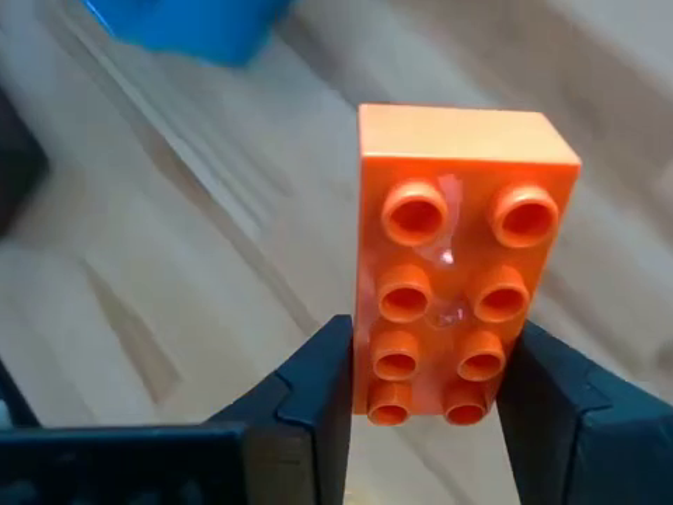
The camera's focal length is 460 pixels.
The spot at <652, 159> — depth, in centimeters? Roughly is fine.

The spot at <652, 159> appears at a camera distance of 16 centimeters.

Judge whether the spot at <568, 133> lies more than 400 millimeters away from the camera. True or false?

False.

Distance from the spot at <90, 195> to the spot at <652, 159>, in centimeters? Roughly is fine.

The distance from the spot at <652, 159> to the spot at <90, 195> is 32 centimeters.

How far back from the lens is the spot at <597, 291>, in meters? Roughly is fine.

The spot at <597, 291> lies at roughly 0.18 meters from the camera.

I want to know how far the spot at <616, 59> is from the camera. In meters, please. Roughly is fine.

The spot at <616, 59> is at a depth of 0.17 meters.

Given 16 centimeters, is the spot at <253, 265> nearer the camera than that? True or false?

False.

